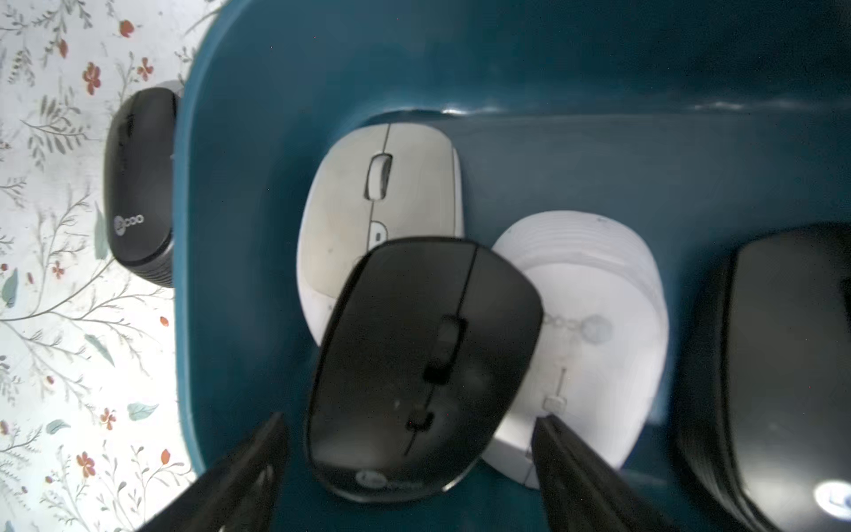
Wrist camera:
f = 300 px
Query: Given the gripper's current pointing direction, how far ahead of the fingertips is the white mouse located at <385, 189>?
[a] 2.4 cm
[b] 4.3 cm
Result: b
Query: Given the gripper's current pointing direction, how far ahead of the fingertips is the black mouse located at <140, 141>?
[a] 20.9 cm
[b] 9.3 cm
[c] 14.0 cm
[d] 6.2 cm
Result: b
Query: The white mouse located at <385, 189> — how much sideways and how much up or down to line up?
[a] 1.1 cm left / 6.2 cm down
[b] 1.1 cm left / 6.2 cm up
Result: b
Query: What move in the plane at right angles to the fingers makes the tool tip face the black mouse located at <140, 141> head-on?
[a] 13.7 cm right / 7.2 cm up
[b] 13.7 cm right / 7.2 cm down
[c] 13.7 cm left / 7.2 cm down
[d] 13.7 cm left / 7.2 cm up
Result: d
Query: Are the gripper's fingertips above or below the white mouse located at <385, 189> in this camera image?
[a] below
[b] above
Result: a
